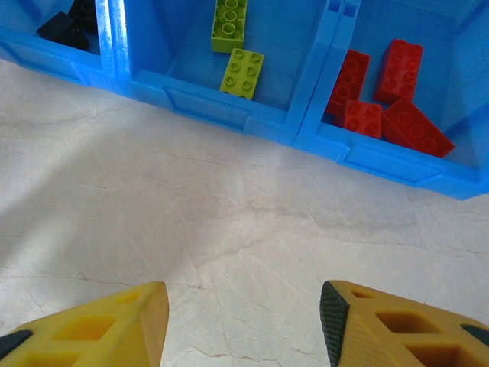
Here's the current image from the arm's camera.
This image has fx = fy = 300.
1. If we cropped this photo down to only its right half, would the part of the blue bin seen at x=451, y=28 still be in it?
yes
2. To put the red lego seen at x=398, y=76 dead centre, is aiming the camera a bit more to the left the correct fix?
no
